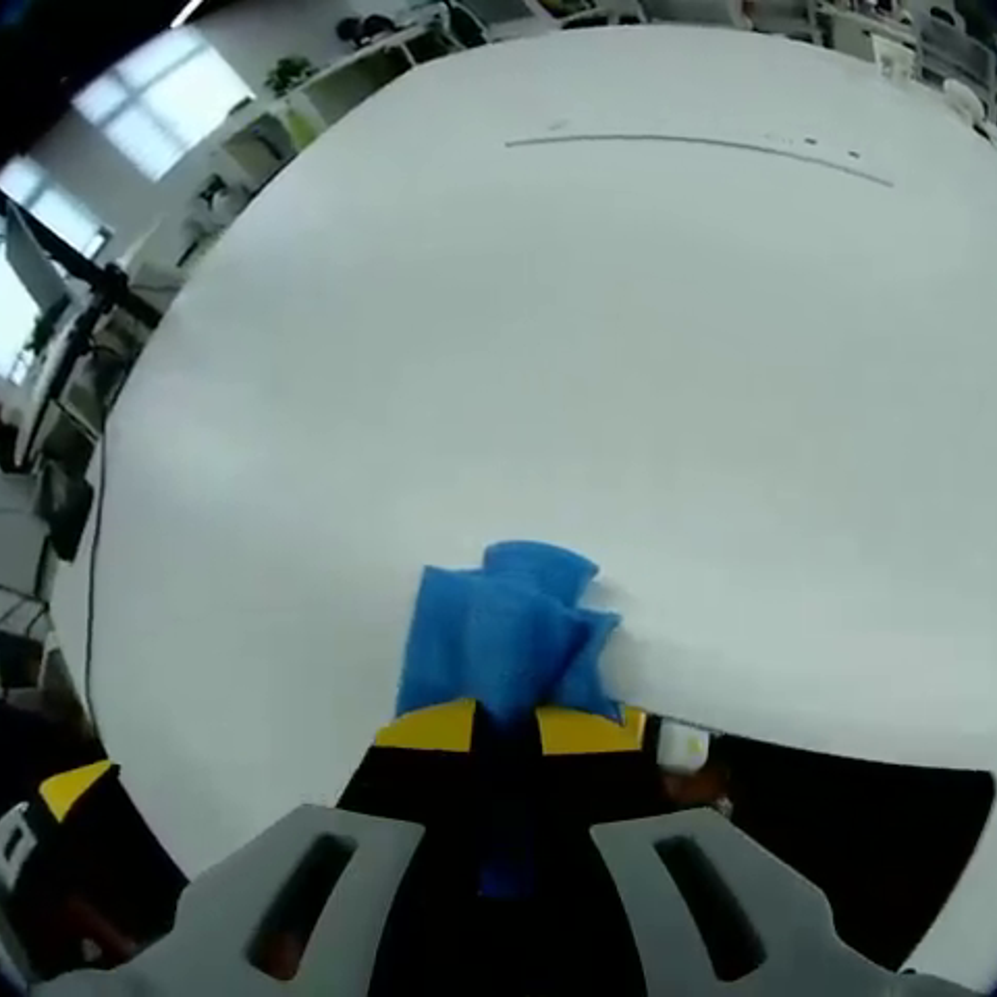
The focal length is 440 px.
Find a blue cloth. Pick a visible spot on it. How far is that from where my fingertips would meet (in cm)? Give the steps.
Where the fingertips would meet: pixel (522, 686), depth: about 12.8 cm
Blue cloth: pixel (503, 634), depth: about 10.8 cm
Ahead = object depth - fingertip depth = 10.8 - 12.8 = -2.0 cm
Right of the fingertips: about -0.7 cm
Down from the fingertips: about -2.3 cm
Straight-line distance = sqrt(ahead^2 + right^2 + down^2) = sqrt((-2.0)^2 + (-0.7)^2 + (-2.3)^2) = 3.1 cm
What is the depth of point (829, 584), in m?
0.11
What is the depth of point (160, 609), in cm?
22.4
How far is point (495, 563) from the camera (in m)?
0.12
